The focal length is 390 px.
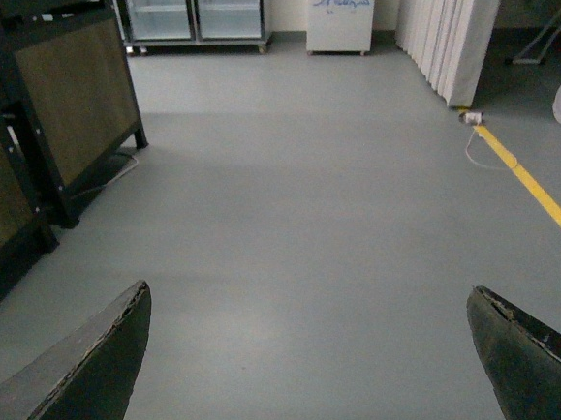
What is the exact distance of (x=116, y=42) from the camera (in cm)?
154.8

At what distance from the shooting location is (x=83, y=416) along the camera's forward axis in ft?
0.23

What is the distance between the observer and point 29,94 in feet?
3.60

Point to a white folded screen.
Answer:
[451,26]

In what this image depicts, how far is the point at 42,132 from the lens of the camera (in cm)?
114.6

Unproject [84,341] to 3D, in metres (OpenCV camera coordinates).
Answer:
(-0.038, 0.025, 0.074)

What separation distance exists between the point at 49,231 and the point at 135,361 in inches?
50.23

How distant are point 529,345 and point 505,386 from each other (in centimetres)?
1.4

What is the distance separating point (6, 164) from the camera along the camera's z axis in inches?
40.45

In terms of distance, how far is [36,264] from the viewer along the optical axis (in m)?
1.09

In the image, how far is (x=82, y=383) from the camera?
70 millimetres

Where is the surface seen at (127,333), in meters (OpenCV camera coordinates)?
(-0.033, 0.027, 0.084)

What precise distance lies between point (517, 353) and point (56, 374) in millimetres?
90

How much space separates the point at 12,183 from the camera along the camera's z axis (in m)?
1.05
